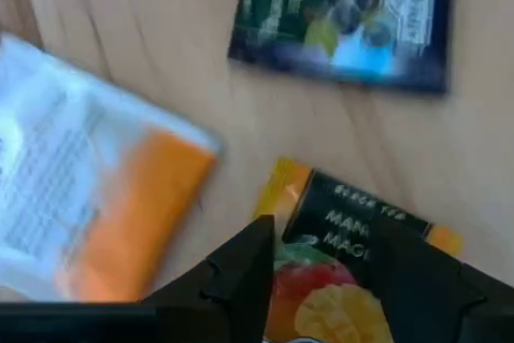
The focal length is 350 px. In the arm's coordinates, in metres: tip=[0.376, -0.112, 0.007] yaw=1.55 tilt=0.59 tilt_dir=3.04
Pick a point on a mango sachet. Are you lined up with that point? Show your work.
Mango sachet: at (295, 210)
Going straight down, the gripper lands at: (329, 235)
Offset right in the image ~ -0.011 m
Offset up in the image ~ 0.007 m
Image right, in the arm's axes = (cos(yaw), sin(yaw)) = (cos(1.55), sin(1.55)) = (0.021, 1.000)
Image up, in the arm's axes = (-sin(yaw), cos(yaw)) = (-1.000, 0.021)
Move = offset right * image right + offset up * image up = -0.011 * (0.021, 1.000) + 0.007 * (-1.000, 0.021) = (-0.007, -0.011) m
Goal = tip + move = (0.376, -0.112) + (-0.007, -0.011) = (0.369, -0.123) m
Length of the move = sqrt((-0.007)**2 + (-0.011)**2) = 0.013 m
Lined up (within 0.02 m)? 0.013 < 0.02, so yes
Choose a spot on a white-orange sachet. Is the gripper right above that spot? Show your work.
White-orange sachet: at (69, 215)
Going straight down, the gripper lands at: (329, 235)
Offset right in the image ~ -0.079 m
Offset up in the image ~ 0.005 m
Image right, in the arm's axes = (cos(yaw), sin(yaw)) = (cos(1.55), sin(1.55)) = (0.021, 1.000)
Image up, in the arm's axes = (-sin(yaw), cos(yaw)) = (-1.000, 0.021)
Move = offset right * image right + offset up * image up = -0.079 * (0.021, 1.000) + 0.005 * (-1.000, 0.021) = (-0.007, -0.079) m
Goal = tip + move = (0.376, -0.112) + (-0.007, -0.079) = (0.369, -0.191) m
Length of the move = sqrt((-0.007)**2 + (-0.079)**2) = 0.079 m
Lined up (within 0.02 m)? 0.079 >= 0.02, so no
